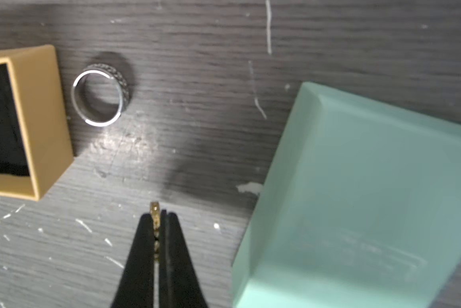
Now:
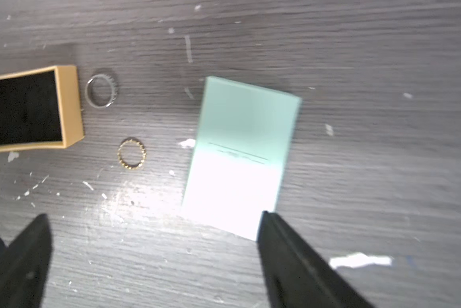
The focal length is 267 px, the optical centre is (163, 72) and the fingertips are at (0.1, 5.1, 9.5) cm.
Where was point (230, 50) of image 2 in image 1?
[356, 35]
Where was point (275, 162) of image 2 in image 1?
[436, 267]
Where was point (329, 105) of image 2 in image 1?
out of view
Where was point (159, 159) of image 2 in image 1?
[196, 204]
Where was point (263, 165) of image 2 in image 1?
[410, 270]
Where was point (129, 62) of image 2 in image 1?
[150, 45]
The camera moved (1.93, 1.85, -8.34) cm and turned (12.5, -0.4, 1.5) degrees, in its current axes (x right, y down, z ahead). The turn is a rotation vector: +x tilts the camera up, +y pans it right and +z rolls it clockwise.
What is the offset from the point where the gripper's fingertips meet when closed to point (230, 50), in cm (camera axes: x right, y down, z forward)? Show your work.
In image 1: (356, 35)
Lens distortion: small
Without the rotation = (356, 35) rotated by (-12.5, 0.4, -1.5) degrees = (357, 88)
Parallax in x = 357 − 230 = 127 px
Pixels from centre = 357 − 163 = 194 px
Depth = (focal length × move right − pixels from centre × move ahead) ÷ parallax = (267 × 1.93 − 194 × (-8.34)) ÷ 127 = (515.31 − (-1617.96)) ÷ 127 = 2133.27 ÷ 127 = 16.8 cm
Right of the camera = (x − centre x) × depth ÷ focal length = (230 − 163) × 16.8 ÷ 267 = 4.2 cm
Down from the camera = (y − centre y) × depth ÷ focal length = (50 − 72) × 16.8 ÷ 267 = -1.4 cm
Offset = (right, down, depth) − fingertips = (4.2, -1.4, 16.8) − (0.1, 5.1, 9.5) = (4.1, -6.5, 7.3) cm
Between the fingers? no
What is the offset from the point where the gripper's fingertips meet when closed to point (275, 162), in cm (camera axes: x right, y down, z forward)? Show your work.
In image 1: (436, 267)
Lens distortion: small
Without the rotation = (436, 267) rotated by (-12.5, 0.4, -1.5) degrees = (508, 368)
Parallax in x = 508 − 275 = 233 px
Pixels from centre = 508 − 163 = 345 px
Depth = (focal length × move right − pixels from centre × move ahead) ÷ parallax = (267 × 1.93 − 345 × (-8.34)) ÷ 233 = (515.31 − (-2877.3)) ÷ 233 = 3392.61 ÷ 233 = 14.6 cm
Right of the camera ≈ 6.1 cm
Down from the camera ≈ 4.6 cm
Offset = (right, down, depth) − fingertips = (6.1, 4.6, 14.6) − (0.1, 5.1, 9.5) = (6.0, -0.5, 5.1) cm
Between the fingers? no
